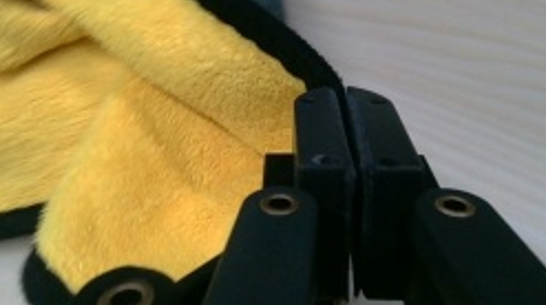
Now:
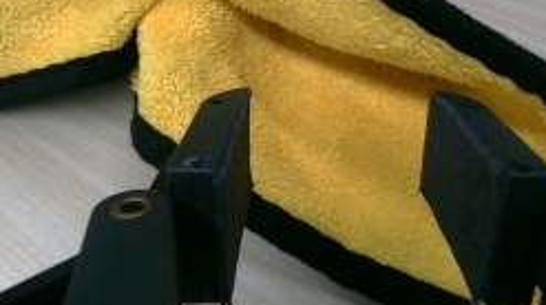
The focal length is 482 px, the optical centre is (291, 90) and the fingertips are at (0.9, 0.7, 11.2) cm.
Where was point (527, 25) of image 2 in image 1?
[520, 128]
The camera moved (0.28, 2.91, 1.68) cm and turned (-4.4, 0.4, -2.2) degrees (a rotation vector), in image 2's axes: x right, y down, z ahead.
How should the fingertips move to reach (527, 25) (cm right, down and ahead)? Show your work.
In image 1: (520, 128)
Lens distortion: small
Without the rotation = (520, 128) rotated by (4.4, -0.4, 2.2) degrees = (514, 99)
Shift in y = 99 - 25 = 74 px
Pixels from centre = 99 - 90 = 9 px
Depth = (focal length · move down - pixels from centre · move ahead) / shift = (482 · 2.91 - 9 · 1.68) / 74 = (1402.62 - 15.12) / 74 = 1387.5 / 74 = 18.8 cm
Right of the camera = (x - centre x) · depth / focal length = (527 - 291) · 18.8 / 482 = 9.2 cm
Down from the camera = (y - centre y) · depth / focal length = (25 - 90) · 18.8 / 482 = -2.5 cm
Offset = (right, down, depth) - fingertips = (9.2, -2.5, 18.8) - (0.9, 0.7, 11.2) = (8.3, -3.2, 7.6) cm
Between the fingers? no
